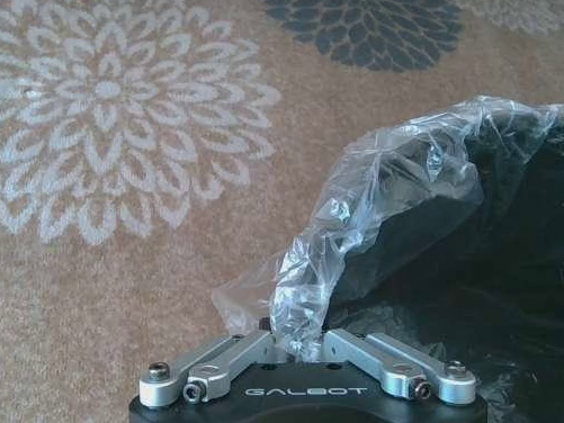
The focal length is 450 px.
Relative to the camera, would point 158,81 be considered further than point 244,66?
No

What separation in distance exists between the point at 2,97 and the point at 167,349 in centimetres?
37.2

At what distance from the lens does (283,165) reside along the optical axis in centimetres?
56.3

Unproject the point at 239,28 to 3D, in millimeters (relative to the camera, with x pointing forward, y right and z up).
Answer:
(677, -65, 278)

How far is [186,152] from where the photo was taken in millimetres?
543

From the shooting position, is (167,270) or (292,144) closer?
(167,270)

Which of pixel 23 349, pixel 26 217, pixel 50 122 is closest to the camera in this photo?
pixel 23 349

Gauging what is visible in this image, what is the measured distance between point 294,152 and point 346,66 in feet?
0.64

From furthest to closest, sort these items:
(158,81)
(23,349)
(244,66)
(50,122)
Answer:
(244,66) → (158,81) → (50,122) → (23,349)

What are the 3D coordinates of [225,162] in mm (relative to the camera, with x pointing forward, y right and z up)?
(548, -70, 60)

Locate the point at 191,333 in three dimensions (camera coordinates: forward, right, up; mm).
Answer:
(434, -89, -121)

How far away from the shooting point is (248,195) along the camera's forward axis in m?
0.53

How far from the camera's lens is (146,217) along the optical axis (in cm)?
48.7

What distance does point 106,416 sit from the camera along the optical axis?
382mm

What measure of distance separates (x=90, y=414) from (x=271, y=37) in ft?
1.83

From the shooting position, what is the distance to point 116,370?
0.40 meters

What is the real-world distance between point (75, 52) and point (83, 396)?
0.44 m

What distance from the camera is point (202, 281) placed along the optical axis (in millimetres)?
464

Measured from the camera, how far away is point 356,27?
0.74m

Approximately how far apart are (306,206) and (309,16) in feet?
1.19

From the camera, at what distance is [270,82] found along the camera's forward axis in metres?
0.63

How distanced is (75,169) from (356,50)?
45.8cm

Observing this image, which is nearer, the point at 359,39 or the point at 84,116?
the point at 84,116
